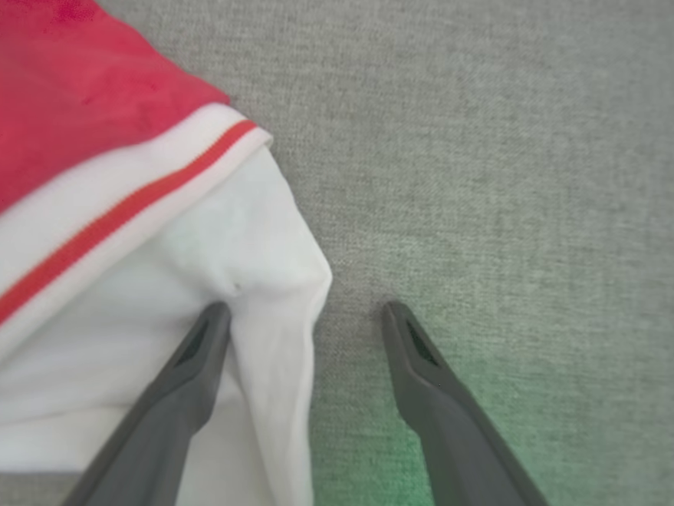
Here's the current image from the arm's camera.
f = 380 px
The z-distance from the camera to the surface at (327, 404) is 96 millimeters.
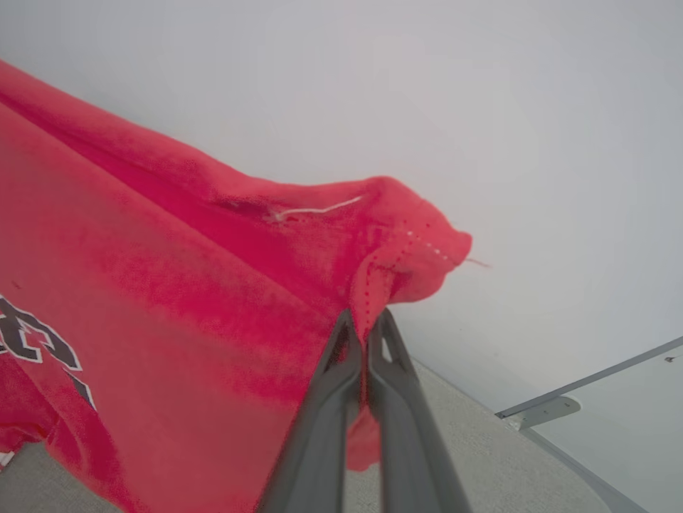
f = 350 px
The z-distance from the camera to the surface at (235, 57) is 413 millimeters.
